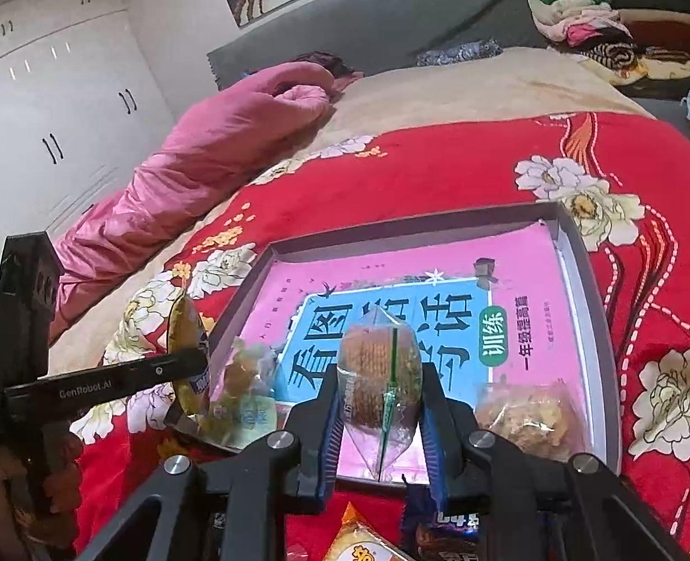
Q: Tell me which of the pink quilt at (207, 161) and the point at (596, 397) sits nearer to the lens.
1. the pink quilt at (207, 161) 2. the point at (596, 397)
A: 2
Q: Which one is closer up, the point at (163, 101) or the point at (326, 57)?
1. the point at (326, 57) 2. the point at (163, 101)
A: 1
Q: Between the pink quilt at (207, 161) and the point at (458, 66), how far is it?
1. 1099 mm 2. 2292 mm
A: 1
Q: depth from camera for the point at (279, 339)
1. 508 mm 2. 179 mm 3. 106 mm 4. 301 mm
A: 4
